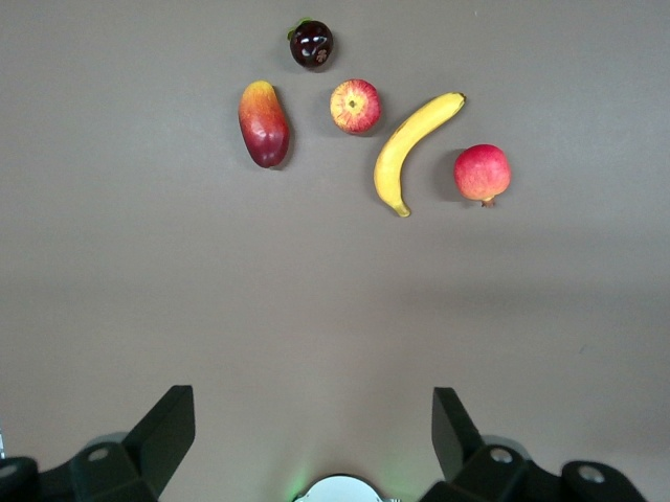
15 cm wide hole, the apple at [354, 98] pass or not
Write 1 for yes and 0 for no.
1

In this picture, how far from the camera is the apple at [354, 98]? Answer in a sentence.
The apple at [354, 98] is at a depth of 54.7 cm.

